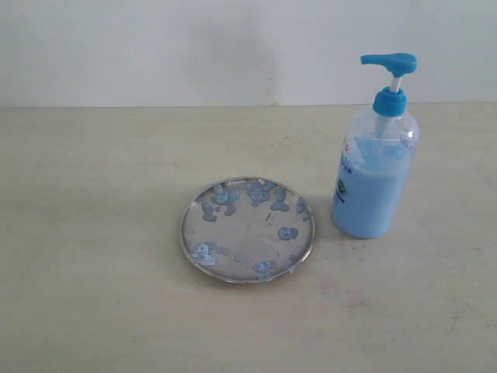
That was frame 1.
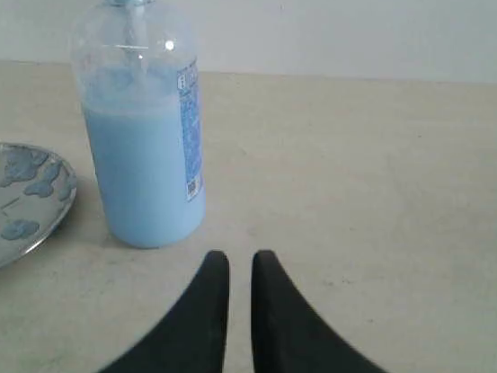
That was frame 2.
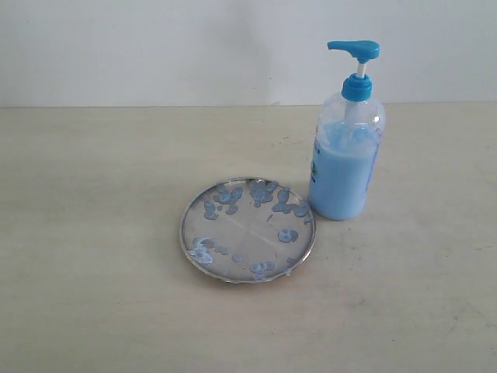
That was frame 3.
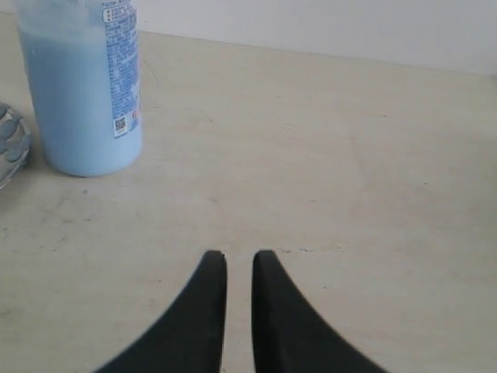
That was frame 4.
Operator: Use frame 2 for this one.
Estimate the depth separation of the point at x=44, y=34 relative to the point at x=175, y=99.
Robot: approximately 345 mm
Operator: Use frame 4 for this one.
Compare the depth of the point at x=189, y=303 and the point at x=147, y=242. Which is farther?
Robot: the point at x=147, y=242
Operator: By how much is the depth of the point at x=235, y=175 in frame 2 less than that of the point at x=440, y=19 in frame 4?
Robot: 132 mm
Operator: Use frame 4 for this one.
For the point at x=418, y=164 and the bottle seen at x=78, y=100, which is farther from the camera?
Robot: the point at x=418, y=164
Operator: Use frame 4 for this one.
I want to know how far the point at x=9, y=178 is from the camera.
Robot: approximately 353 mm
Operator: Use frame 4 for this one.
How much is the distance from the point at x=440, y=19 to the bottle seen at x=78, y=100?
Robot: approximately 484 mm
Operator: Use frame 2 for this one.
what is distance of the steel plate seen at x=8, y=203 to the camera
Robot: approximately 408 mm
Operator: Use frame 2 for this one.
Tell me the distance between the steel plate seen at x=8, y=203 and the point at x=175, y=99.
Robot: approximately 217 mm
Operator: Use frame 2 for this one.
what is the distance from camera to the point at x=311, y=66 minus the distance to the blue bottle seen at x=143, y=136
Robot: approximately 325 mm
